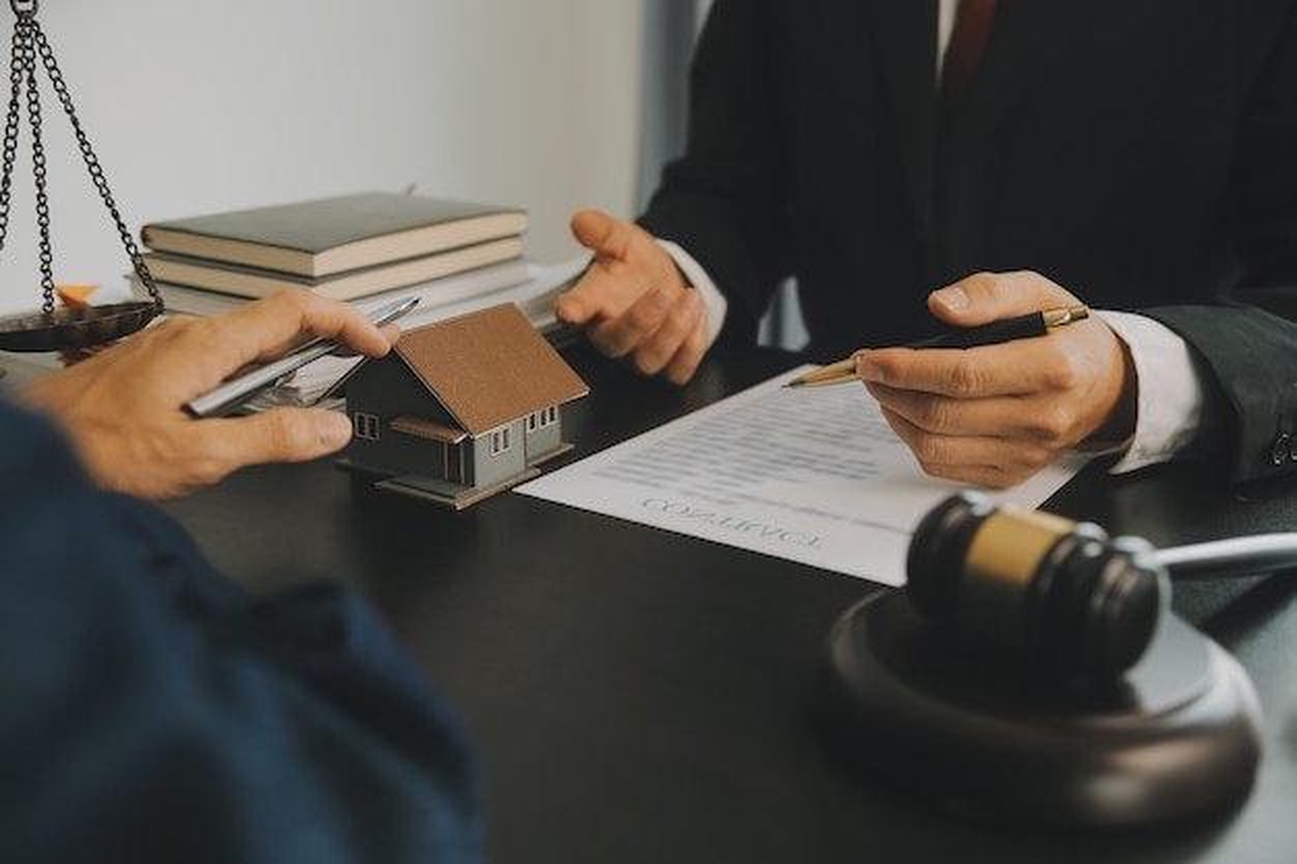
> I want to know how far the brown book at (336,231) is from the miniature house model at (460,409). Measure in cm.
21.9 cm
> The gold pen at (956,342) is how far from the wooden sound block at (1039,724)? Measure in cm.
27.7 cm
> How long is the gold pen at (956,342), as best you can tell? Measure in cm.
12.9 cm
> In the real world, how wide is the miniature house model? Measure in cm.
7.4 cm
